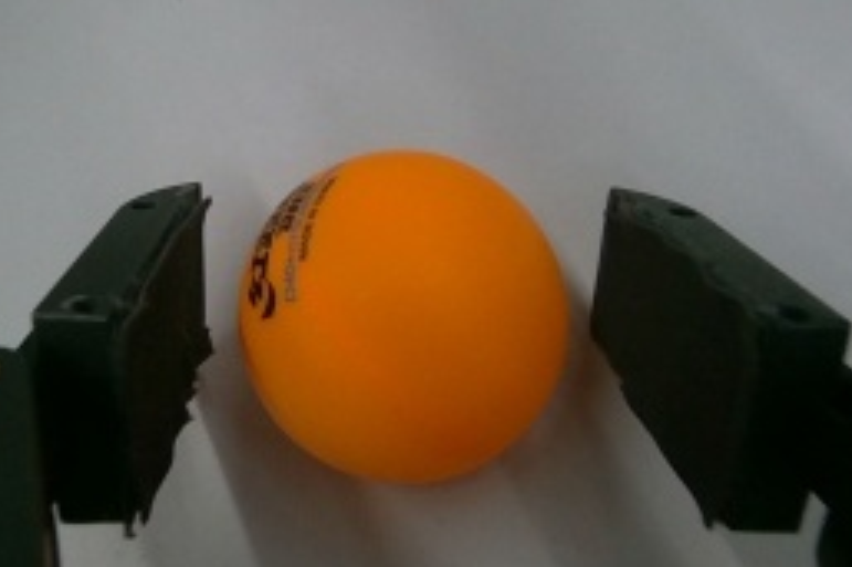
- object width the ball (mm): 38
